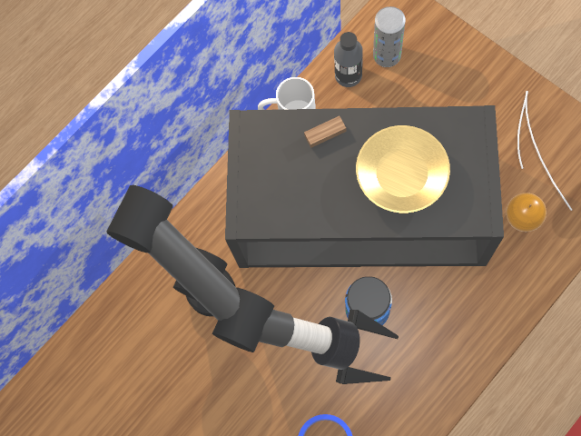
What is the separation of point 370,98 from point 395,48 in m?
0.10

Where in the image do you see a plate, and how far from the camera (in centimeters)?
(402, 169), 135.8 centimeters

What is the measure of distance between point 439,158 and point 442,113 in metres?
0.09

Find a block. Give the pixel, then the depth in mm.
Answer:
(325, 132), 1375 mm

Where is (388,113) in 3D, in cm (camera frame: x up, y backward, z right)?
(17.0, -139.3, 15.8)

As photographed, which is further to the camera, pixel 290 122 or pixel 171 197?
pixel 171 197

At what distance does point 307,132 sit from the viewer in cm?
137.7

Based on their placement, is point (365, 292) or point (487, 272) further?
point (487, 272)

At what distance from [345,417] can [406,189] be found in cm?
39.6

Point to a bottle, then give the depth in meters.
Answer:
(348, 60), 1.517 meters

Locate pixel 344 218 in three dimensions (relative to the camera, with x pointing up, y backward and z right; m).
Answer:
(-0.001, -1.344, 0.085)

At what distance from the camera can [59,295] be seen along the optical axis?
5.945ft

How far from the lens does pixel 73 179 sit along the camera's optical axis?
1.54 m

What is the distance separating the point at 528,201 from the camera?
1458 mm

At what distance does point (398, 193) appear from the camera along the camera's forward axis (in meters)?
1.35

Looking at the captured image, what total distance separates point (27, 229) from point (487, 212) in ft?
2.60

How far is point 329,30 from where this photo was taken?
6.708ft

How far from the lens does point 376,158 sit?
1363 millimetres

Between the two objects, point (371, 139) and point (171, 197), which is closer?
point (371, 139)

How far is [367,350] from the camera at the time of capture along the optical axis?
1460 millimetres
